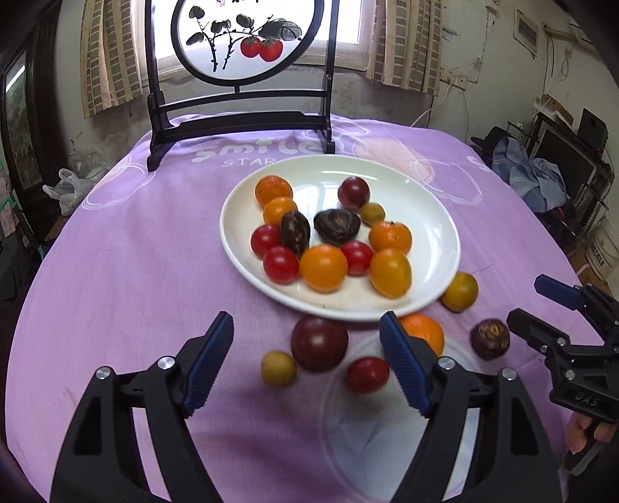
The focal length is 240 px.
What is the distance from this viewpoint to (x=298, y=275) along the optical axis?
0.207 m

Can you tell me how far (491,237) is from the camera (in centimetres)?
27.3

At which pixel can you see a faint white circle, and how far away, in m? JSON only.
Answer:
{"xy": [387, 418], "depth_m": 0.136}

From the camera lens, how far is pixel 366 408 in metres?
0.142

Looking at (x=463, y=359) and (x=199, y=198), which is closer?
(x=463, y=359)

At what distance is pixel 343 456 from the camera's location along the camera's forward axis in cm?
11.7

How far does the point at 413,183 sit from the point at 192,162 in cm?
35.3

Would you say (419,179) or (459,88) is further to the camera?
(459,88)

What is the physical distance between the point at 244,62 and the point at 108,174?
33.6 centimetres

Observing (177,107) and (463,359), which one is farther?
(177,107)

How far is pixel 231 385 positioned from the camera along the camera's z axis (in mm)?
149

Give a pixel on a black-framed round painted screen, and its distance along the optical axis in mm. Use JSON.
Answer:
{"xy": [240, 121], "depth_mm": 398}

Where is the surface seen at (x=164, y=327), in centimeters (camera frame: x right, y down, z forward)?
(-12.1, 6.2, 17.2)

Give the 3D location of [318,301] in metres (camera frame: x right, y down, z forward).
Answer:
(0.010, 0.038, 0.192)

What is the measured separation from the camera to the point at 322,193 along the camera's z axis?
29.9 cm

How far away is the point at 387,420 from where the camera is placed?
135 millimetres

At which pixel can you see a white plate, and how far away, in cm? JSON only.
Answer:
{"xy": [433, 217], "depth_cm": 25.7}

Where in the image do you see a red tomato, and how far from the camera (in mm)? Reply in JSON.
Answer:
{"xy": [366, 373], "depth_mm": 141}

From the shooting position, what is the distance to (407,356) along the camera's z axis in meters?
0.080

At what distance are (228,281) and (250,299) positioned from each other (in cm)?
2.9

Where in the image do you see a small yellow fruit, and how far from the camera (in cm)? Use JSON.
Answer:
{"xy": [279, 368], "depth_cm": 14.4}

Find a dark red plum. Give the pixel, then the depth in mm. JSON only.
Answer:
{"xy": [319, 343], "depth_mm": 144}

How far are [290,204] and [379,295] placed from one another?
0.401 ft
